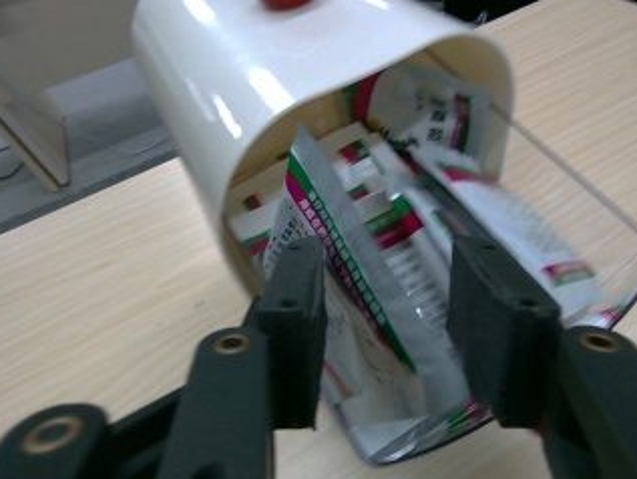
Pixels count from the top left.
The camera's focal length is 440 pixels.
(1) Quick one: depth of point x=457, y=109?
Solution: 188 millimetres
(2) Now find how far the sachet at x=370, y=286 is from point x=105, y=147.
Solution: 1863 millimetres
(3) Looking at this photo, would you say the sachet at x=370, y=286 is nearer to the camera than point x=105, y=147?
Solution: Yes
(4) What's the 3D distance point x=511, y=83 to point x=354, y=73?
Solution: 72 millimetres
